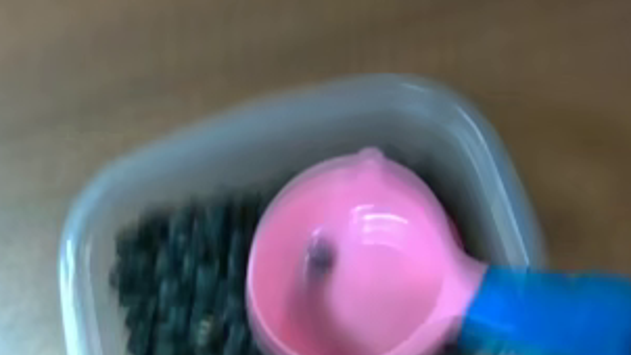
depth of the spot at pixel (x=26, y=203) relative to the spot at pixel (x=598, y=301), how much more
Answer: Something like 13.5 centimeters.
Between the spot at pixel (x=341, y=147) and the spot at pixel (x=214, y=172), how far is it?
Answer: It's about 5.0 centimeters.
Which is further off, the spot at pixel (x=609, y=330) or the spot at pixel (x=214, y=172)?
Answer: It would be the spot at pixel (x=214, y=172).
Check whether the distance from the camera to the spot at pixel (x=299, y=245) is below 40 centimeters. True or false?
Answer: true
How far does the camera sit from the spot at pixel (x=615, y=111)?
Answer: Somewhere near 29.5 centimeters.
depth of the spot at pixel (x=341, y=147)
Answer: The depth is 26.8 centimeters.
